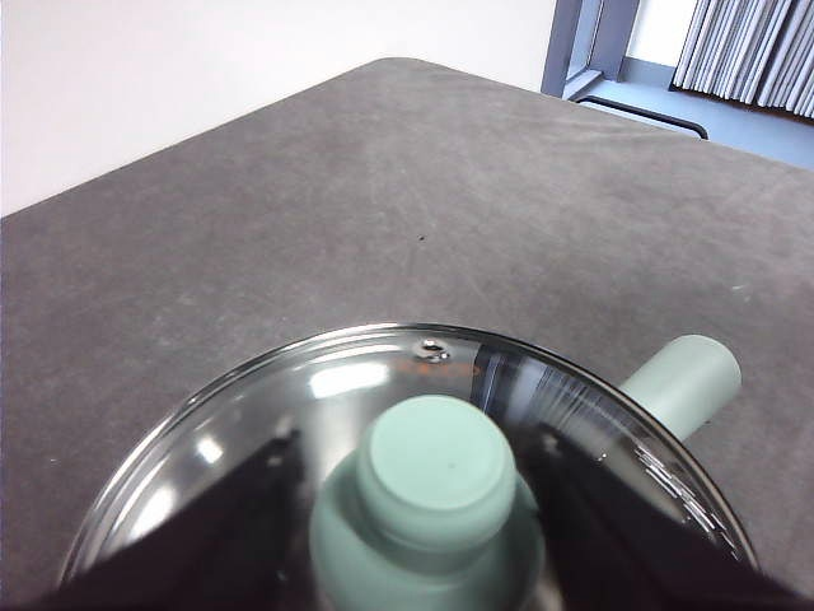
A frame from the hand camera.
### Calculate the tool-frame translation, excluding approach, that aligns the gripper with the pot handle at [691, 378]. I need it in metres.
0.105 m right, 0.034 m down

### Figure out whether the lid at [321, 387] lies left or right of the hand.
Left

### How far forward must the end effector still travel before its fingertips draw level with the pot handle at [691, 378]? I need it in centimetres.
9.6 cm

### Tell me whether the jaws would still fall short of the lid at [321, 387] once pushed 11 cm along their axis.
No

